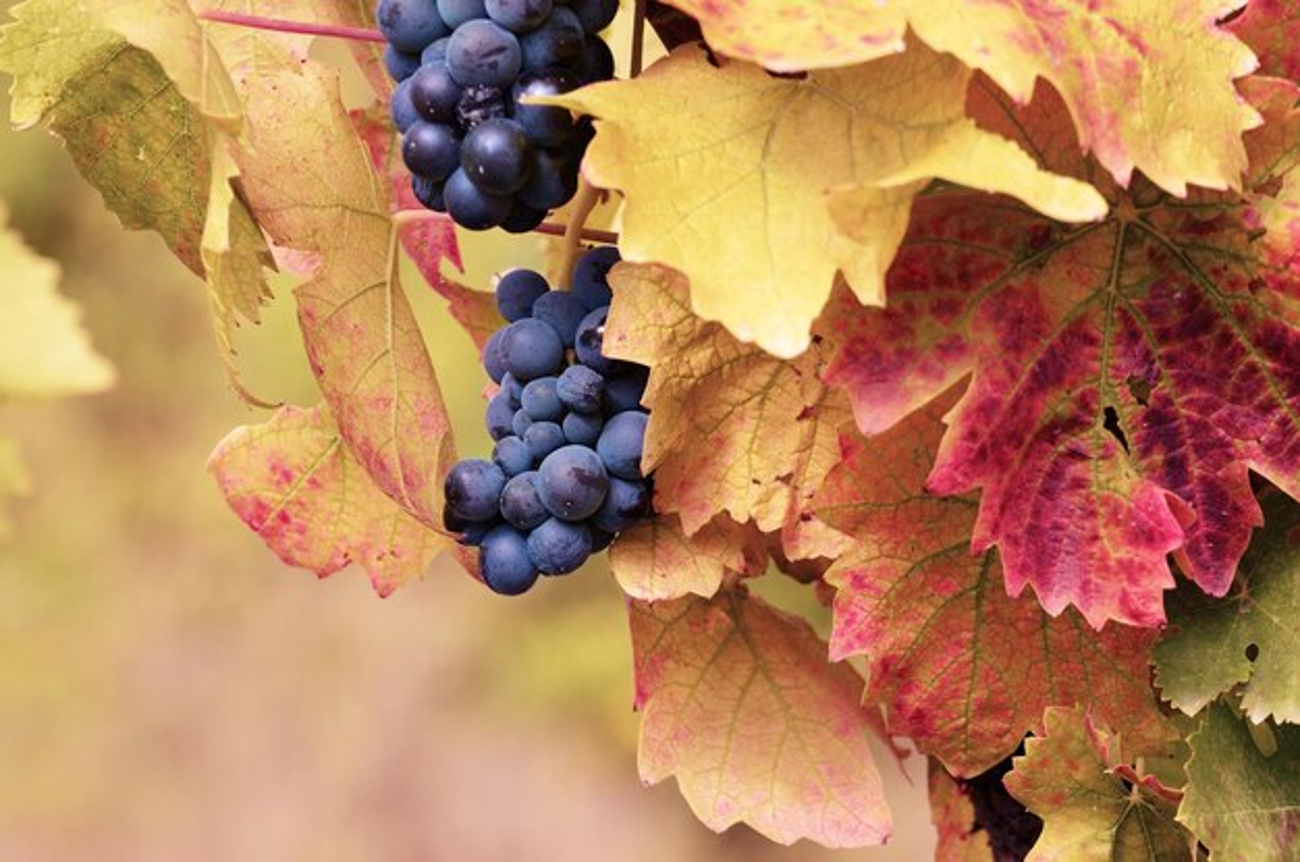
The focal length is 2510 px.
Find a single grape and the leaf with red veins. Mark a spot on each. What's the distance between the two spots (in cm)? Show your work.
Single grape: at (545, 115), depth ≈ 49.2 cm
Leaf with red veins: at (958, 617), depth ≈ 51.4 cm
Offset across the image ≈ 13.1 cm
Depth offset = 51.4 − 49.2 = 2.2 cm
Straight-line distance = √(offset across the image² + depth offset²) = √(13.1² + 2.2²) = 13.3 cm
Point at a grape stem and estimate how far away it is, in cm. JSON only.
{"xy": [291, 25], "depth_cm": 55.1}
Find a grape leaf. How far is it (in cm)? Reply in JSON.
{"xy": [779, 175], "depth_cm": 46.8}
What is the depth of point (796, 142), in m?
0.472
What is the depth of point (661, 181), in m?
0.466
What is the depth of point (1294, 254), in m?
0.476
